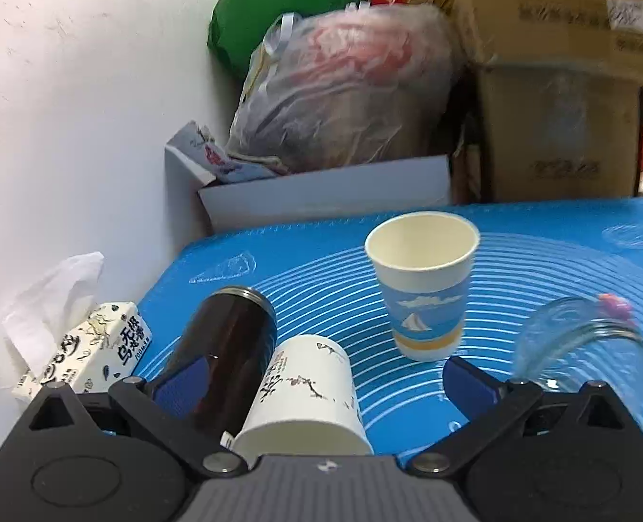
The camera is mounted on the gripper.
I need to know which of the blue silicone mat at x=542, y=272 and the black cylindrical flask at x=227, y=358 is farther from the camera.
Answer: The blue silicone mat is more distant.
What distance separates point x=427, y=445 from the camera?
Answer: Approximately 7.1 inches.
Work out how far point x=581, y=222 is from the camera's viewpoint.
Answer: 13.0 inches or so.
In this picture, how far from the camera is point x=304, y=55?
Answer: Looks like 18.3 inches.
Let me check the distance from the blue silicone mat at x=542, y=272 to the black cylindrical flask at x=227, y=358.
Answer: Looks like 10.8 inches.
